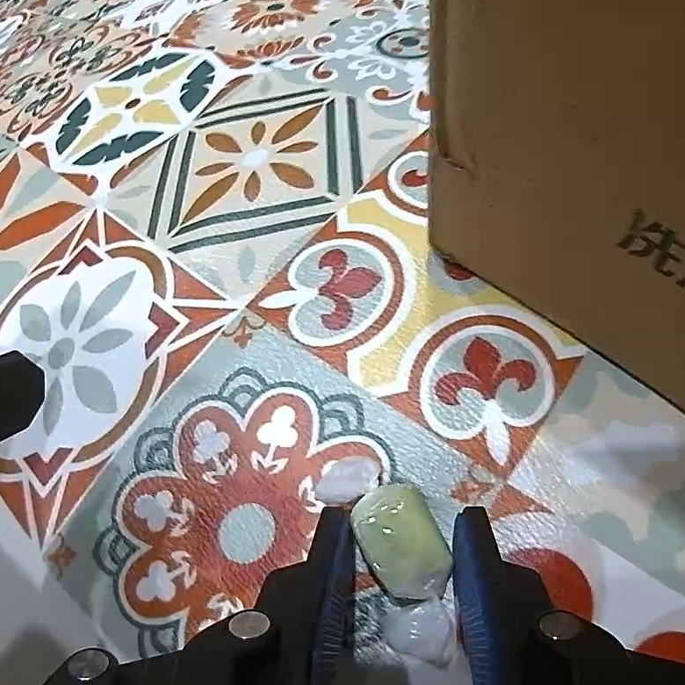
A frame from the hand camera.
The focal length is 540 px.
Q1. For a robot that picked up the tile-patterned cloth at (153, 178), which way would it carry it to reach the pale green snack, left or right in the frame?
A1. right

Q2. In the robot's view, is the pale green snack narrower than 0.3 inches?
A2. no

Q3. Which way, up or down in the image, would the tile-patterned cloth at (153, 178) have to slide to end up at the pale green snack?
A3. down

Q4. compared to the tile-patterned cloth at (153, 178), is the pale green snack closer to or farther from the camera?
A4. closer

